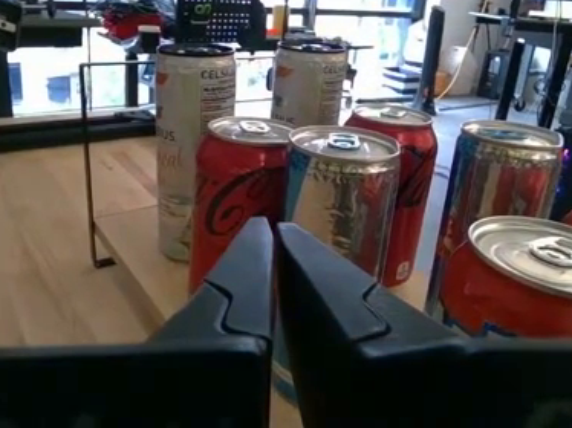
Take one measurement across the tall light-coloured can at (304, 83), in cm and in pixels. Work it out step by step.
True size ≈ 5.2 cm
Endpoints: (274, 82), (341, 86)
Size in pixels = √((341 − 274)² + (86 − 82)²) = 67 px
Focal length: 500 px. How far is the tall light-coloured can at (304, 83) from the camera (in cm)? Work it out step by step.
Distance from the camera = focal length × true size / size in pixels = 500 × 5.2 / 67 = 38.8 cm
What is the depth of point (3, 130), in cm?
74.9
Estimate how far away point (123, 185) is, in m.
0.616
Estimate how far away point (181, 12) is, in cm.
237.8
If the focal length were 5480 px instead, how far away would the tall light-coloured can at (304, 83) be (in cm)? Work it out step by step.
Distance from the camera = focal length × true size / size in pixels = 5480 × 5.2 / 67 = 425.3 cm
